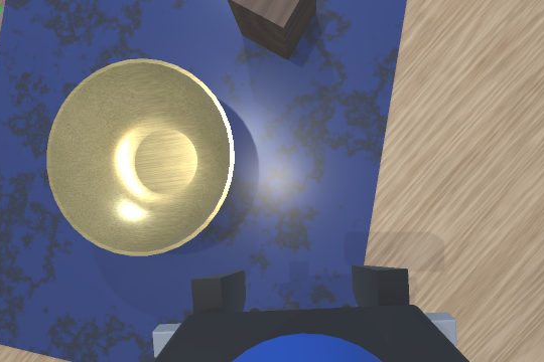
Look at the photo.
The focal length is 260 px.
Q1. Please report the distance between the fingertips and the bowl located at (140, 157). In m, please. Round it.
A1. About 0.19 m.

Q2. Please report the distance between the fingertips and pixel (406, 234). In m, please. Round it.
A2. About 0.13 m.

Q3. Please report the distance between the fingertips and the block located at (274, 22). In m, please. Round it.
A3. About 0.18 m.

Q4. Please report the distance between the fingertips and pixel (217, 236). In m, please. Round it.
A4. About 0.12 m.

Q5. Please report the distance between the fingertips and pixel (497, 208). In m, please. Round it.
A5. About 0.19 m.

